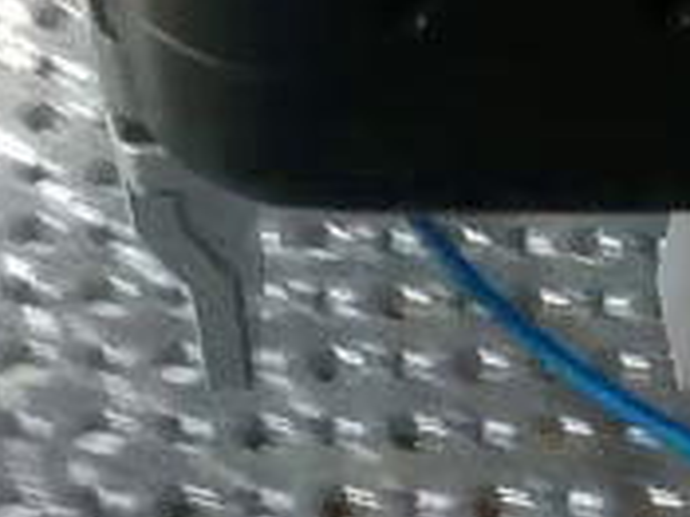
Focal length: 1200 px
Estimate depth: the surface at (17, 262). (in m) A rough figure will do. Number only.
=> 0.24
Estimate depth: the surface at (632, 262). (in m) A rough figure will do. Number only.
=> 0.25
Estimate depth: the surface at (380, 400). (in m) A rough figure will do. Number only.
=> 0.23
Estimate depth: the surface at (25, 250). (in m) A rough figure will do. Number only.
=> 0.24
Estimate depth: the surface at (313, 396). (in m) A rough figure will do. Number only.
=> 0.22
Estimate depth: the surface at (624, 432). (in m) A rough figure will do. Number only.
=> 0.23
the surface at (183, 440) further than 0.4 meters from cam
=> No
